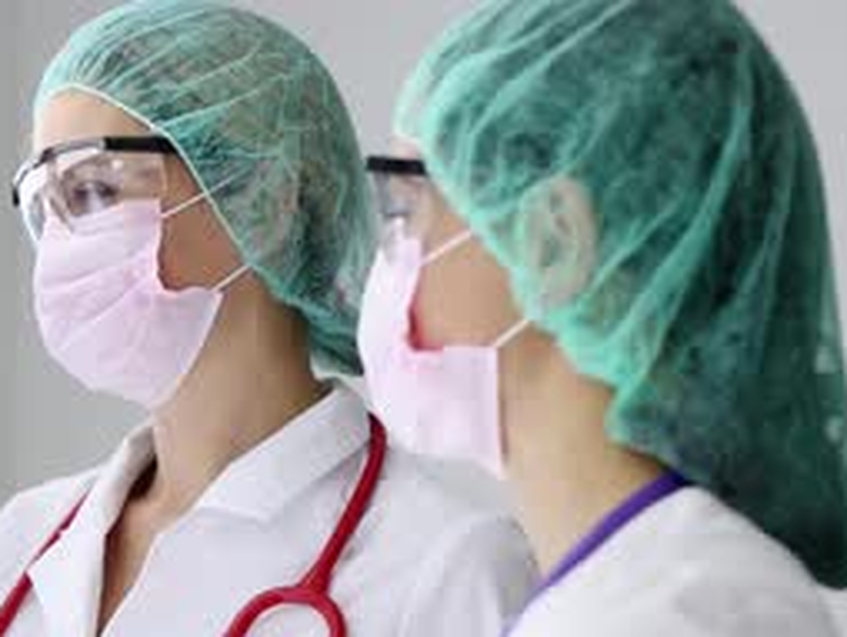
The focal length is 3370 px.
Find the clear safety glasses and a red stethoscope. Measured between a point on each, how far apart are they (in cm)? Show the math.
Clear safety glasses: at (88, 178), depth ≈ 224.2 cm
Red stethoscope: at (295, 595), depth ≈ 211.3 cm
Difference across the image ≈ 30.2 cm
Depth difference = 224.2 − 211.3 = 12.9 cm
Total distance = √(difference across the image² + depth difference²) = √(30.2² + 12.9²) = 32.8 cm
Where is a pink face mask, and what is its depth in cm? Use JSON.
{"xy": [428, 375], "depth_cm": 185.2}
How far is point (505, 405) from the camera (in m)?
1.844
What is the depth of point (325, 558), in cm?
213.3
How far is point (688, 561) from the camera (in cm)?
172.5
